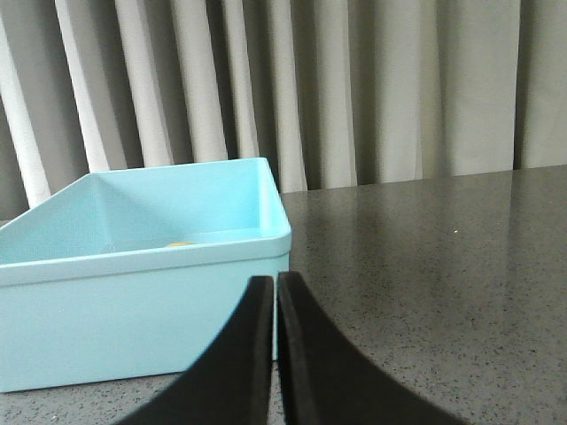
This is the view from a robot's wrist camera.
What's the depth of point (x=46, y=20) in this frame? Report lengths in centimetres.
Around 70.6 cm.
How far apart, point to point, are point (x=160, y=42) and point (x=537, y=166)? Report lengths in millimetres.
It's about 702 mm.
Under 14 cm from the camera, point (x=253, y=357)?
yep
